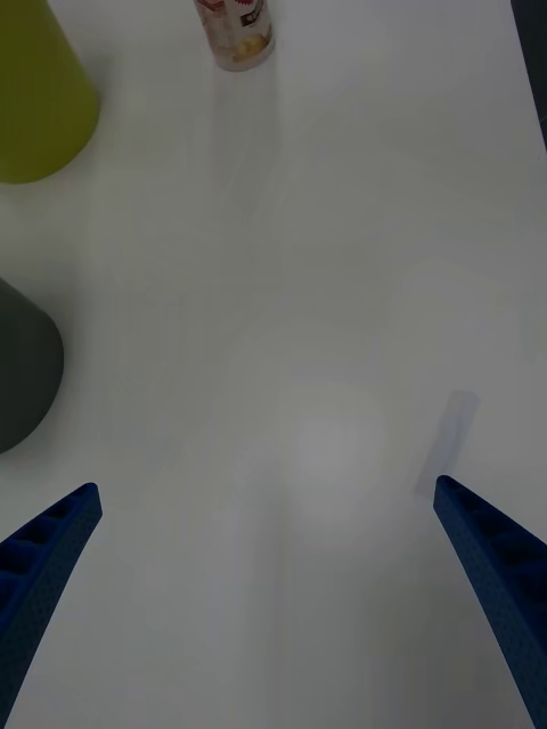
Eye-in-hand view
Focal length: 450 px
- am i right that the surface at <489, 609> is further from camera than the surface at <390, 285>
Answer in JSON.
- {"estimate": false}
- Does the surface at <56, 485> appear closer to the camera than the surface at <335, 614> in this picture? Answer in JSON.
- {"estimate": false}
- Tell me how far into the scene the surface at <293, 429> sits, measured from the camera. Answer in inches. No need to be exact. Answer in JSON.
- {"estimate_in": 14}
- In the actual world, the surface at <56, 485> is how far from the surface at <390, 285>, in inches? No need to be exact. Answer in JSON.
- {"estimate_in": 13}
